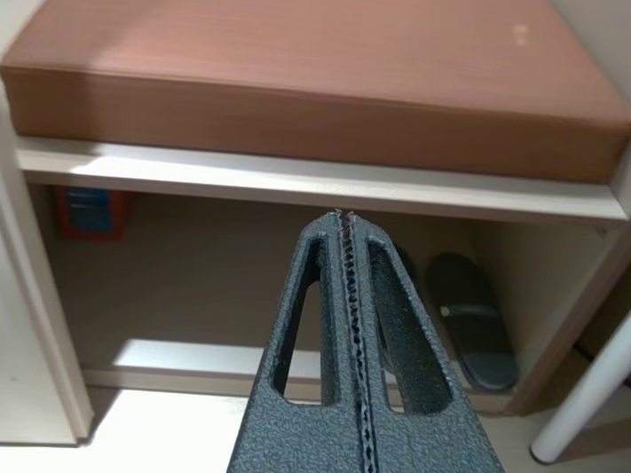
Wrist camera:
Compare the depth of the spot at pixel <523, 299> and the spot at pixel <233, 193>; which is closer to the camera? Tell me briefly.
Closer: the spot at pixel <233, 193>

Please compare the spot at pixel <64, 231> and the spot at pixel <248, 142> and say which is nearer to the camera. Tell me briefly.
The spot at pixel <248, 142> is nearer the lens.

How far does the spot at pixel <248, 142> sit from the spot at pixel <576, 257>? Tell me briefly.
roughly 17 inches

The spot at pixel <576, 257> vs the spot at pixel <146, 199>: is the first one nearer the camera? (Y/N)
Y

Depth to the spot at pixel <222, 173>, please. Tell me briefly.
About 25 inches from the camera.

